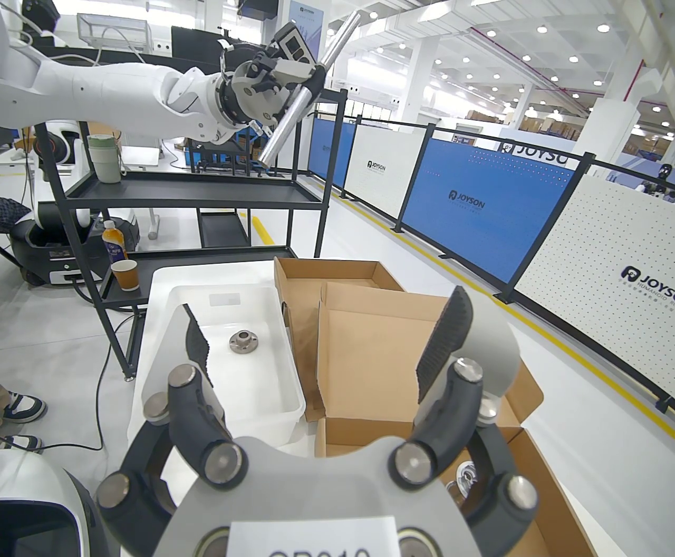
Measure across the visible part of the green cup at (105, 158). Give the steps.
Real span: about 8.1 cm
Endpoints: (92, 160), (118, 157)
Span in the image = sqrt((118 - 92)^2 + (160 - 157)^2) = 26 px
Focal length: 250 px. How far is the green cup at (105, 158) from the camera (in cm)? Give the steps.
Depth = focal length * real span / span in the image = 250 * 8.1 / 26 = 77.9 cm
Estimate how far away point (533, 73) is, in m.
4.029
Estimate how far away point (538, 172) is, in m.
1.710
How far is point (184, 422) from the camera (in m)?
0.065
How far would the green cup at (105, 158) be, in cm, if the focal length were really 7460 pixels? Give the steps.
Depth = focal length * real span / span in the image = 7460 * 8.1 / 26 = 2324.1 cm
